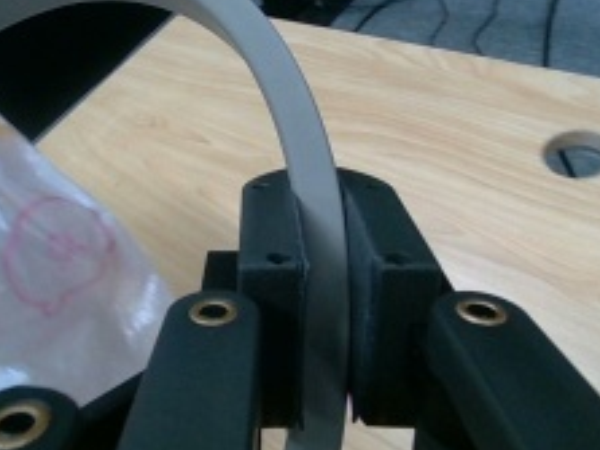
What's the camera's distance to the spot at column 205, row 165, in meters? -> 0.576 meters
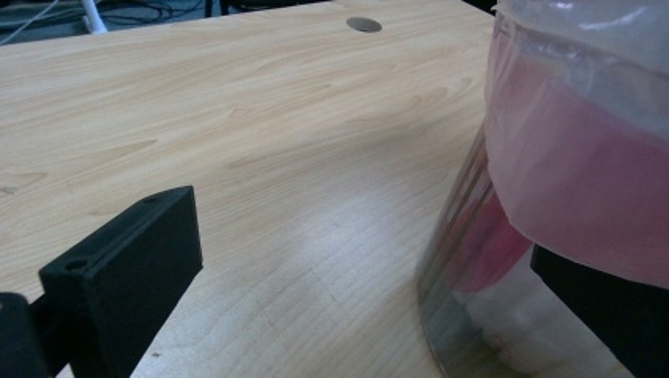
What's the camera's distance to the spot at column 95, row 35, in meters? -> 0.359 meters
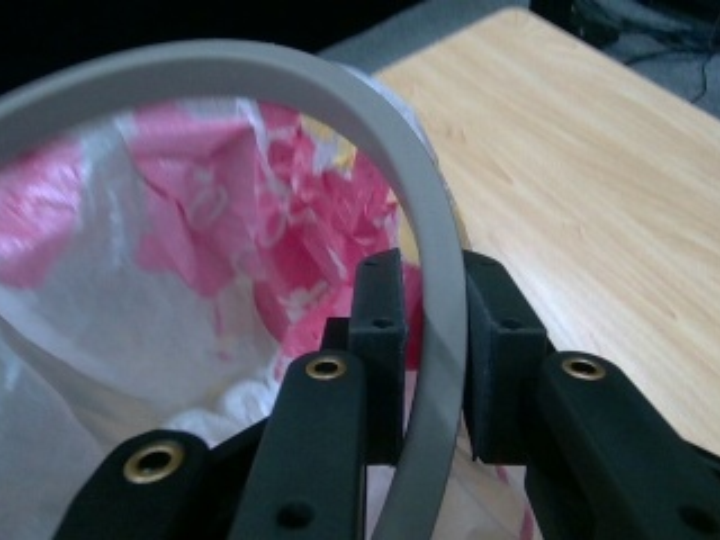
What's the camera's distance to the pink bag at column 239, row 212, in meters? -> 0.193 meters
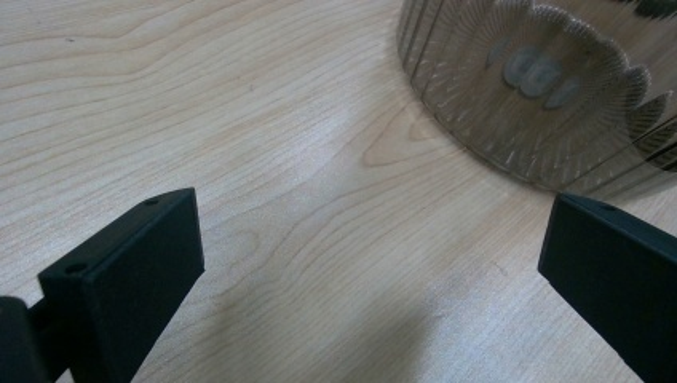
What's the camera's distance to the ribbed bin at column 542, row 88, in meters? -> 0.120 meters
